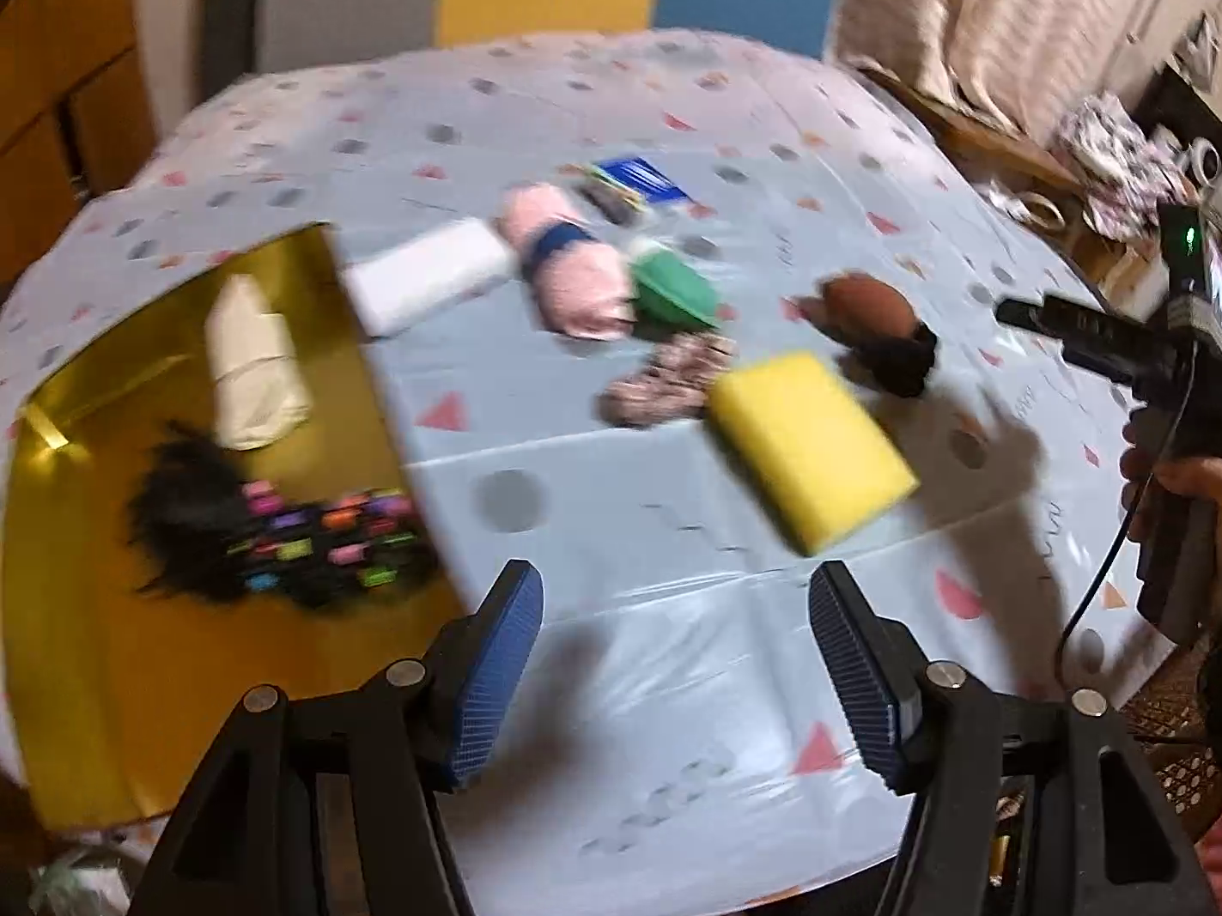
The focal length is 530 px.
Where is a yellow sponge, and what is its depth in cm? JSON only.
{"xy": [812, 451], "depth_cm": 25.1}
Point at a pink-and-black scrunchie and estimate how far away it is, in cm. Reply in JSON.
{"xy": [666, 378], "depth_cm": 27.5}
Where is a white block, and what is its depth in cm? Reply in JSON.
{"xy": [426, 275], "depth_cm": 27.7}
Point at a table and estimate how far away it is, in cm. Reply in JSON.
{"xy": [602, 515], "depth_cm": 23.5}
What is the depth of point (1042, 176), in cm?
89.2
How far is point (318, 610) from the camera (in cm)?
17.8
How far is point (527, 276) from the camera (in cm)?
31.9
